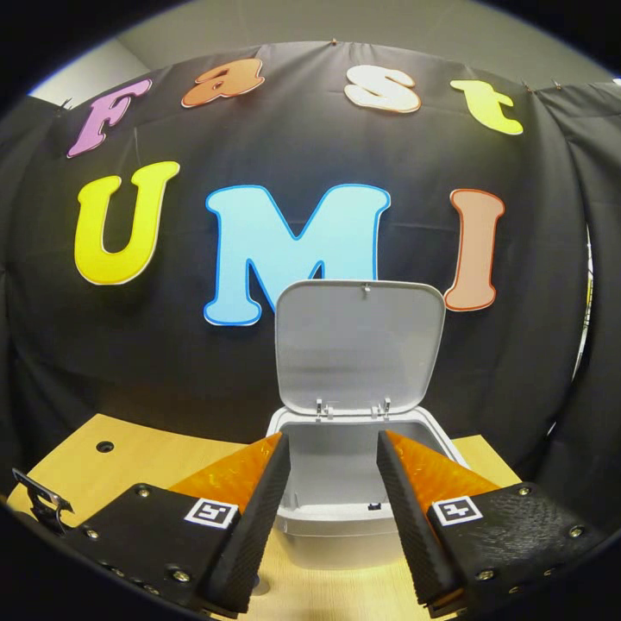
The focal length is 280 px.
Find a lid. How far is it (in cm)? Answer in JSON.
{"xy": [358, 326], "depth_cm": 29.8}
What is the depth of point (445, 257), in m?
0.500
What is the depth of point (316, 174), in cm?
44.6
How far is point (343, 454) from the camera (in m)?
0.368
